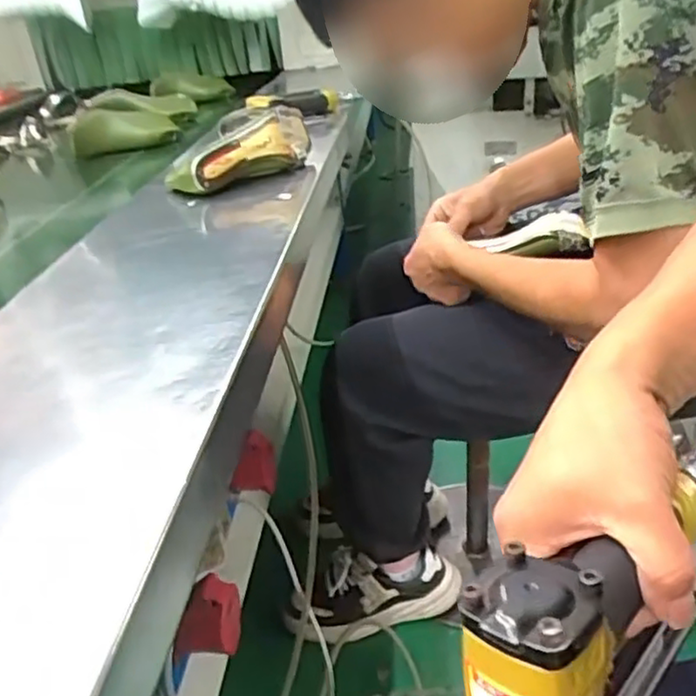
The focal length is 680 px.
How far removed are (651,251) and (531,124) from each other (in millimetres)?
1224

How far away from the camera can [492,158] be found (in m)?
1.799

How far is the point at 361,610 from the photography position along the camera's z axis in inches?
43.48

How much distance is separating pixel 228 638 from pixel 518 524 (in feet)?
1.619

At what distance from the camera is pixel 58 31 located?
186.6 centimetres

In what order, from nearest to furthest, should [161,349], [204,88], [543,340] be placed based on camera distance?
[161,349] → [543,340] → [204,88]

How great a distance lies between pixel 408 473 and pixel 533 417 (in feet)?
0.605

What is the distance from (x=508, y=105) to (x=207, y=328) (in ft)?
4.403

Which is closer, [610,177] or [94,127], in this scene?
[610,177]

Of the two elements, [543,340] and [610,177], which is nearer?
[610,177]

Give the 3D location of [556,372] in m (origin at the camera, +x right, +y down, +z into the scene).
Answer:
(0.246, 0.029, 0.796)

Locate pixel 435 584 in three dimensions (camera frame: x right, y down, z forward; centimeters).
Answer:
(14.4, 38.8, 111.0)

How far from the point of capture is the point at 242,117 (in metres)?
1.112

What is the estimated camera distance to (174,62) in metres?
1.916

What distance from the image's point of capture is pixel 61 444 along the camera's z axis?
0.434 metres

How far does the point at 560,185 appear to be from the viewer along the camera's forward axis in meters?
1.002

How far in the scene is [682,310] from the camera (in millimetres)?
335

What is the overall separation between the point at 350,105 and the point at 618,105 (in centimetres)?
90.5

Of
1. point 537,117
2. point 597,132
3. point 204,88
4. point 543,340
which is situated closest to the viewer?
point 597,132

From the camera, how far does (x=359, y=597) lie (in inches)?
43.60

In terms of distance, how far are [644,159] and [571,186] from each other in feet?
1.546

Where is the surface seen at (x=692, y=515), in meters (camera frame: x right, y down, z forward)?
(0.176, 0.086, 0.347)

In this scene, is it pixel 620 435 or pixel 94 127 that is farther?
pixel 94 127
